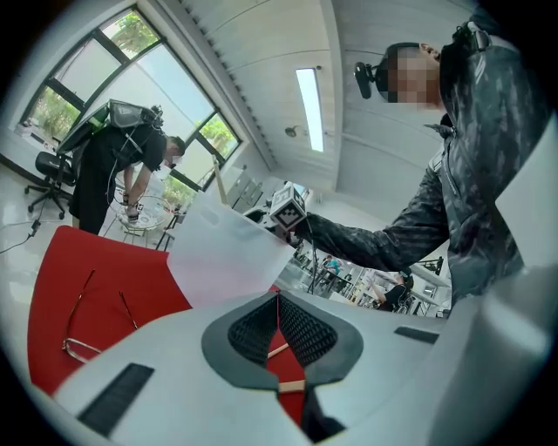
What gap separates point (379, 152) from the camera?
1.646 meters

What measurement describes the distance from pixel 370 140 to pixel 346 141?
1.292 feet

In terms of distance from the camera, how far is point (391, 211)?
255.4 centimetres

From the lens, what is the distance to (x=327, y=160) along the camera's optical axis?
8.348ft

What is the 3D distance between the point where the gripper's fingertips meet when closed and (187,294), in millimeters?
267

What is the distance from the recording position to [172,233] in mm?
1279

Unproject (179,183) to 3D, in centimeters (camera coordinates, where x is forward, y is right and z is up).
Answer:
(225.8, -204.7, 85.9)

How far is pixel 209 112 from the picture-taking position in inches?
78.00

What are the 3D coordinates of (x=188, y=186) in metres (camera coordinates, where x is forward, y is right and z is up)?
(2.454, -1.942, 0.826)

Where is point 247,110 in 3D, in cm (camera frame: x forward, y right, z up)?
(216.2, -65.9, 236.5)

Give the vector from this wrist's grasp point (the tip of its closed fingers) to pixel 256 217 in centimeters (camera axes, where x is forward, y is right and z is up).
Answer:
(28.4, -7.6, 7.7)

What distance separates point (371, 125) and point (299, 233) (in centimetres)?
209.6

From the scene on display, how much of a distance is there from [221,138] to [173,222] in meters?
2.162

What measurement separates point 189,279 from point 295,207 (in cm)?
28.5

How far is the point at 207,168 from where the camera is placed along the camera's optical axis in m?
2.617

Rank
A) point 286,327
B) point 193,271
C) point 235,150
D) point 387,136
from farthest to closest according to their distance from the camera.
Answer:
point 235,150, point 387,136, point 193,271, point 286,327

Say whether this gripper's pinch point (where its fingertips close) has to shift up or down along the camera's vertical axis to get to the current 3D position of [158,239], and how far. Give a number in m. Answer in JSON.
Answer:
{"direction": "down", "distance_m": 0.161}

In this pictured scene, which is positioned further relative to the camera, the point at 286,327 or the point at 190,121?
the point at 190,121

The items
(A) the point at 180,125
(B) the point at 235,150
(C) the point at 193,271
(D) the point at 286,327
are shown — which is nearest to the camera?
(D) the point at 286,327

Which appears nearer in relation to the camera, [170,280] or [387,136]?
[170,280]

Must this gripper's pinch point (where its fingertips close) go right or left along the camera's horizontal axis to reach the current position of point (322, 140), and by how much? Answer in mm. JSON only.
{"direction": "right", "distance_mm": 624}

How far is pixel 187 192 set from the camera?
2.479m

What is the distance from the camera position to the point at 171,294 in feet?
0.751

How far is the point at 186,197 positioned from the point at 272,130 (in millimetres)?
2376

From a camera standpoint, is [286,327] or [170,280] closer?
[286,327]

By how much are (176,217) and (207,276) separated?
1.717 metres

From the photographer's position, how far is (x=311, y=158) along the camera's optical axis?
9.083 feet
